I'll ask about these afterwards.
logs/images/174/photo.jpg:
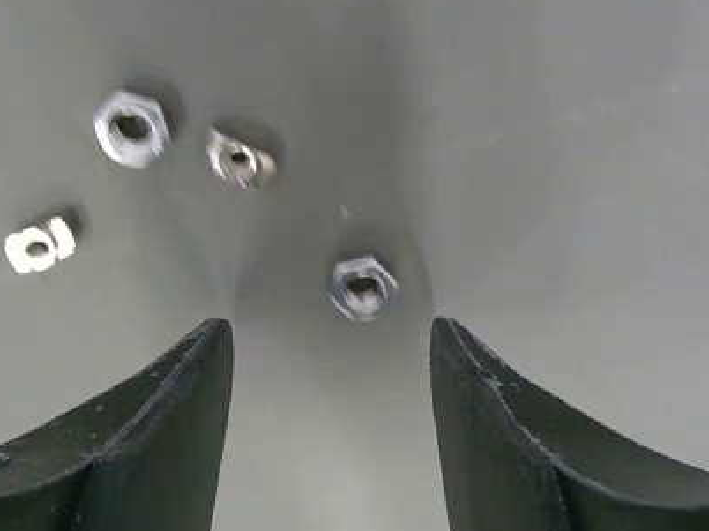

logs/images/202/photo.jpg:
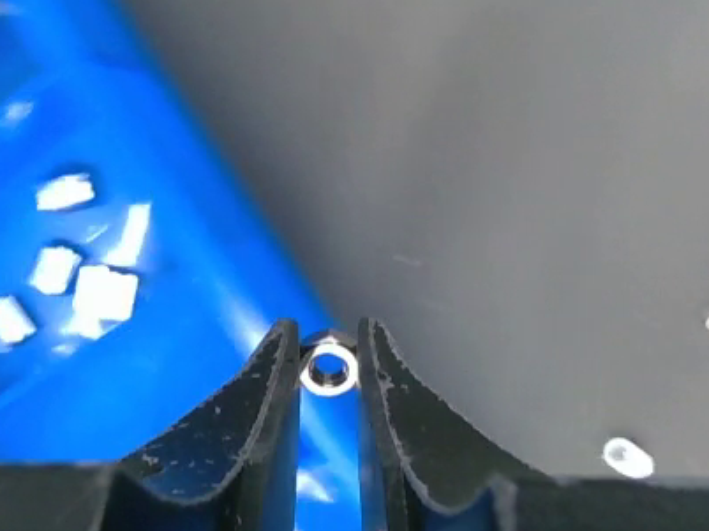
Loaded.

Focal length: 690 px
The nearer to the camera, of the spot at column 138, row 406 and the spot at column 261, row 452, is the spot at column 261, row 452.
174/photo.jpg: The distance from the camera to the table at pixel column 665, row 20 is 5.1 inches.
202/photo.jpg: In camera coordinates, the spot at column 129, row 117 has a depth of 8.4 inches.
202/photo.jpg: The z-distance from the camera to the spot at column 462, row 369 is 11.6 inches.
